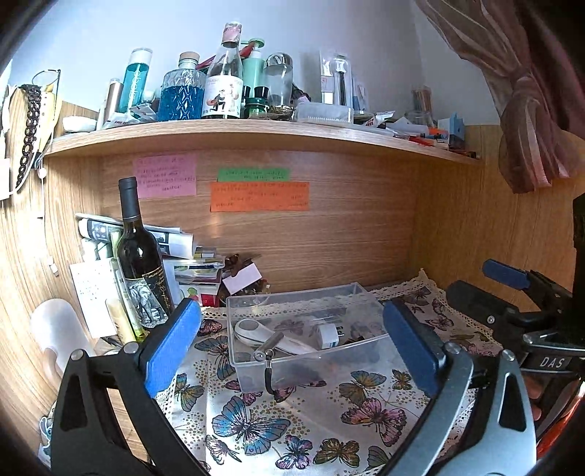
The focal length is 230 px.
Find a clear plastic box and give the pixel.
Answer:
(365,349)

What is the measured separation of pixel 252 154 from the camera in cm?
42.0

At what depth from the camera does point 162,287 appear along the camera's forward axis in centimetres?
27.9

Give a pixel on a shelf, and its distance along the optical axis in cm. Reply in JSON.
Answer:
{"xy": [256, 133], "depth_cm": 22.9}

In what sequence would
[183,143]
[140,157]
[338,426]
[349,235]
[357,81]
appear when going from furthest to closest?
[349,235]
[357,81]
[140,157]
[183,143]
[338,426]

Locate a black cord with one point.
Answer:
(269, 351)

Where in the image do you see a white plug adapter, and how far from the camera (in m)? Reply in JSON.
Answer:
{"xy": [329, 335], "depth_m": 0.341}

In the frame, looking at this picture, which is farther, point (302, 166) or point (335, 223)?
point (335, 223)

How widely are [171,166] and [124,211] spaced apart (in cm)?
18.2

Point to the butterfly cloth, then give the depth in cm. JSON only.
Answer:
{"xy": [310, 421], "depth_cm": 21.3}

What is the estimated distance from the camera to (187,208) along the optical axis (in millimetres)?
420

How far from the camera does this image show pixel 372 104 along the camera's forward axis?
18.10 inches

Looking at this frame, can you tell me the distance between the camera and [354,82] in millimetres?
387

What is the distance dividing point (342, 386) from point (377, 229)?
390 millimetres

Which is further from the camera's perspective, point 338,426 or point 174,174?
point 174,174

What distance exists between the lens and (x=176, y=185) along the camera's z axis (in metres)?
0.399

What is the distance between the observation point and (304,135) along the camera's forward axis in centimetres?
23.9

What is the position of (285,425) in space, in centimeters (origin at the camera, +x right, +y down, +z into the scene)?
(-1.0, 23.3, 20.6)

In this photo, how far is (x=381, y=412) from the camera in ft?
0.707

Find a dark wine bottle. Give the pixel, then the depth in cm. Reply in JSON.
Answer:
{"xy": [140, 256], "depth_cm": 24.9}

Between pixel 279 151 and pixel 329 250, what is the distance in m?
0.254

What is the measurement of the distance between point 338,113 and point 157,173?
0.363 m

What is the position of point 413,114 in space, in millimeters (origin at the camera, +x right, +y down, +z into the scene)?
(259, -264, 382)
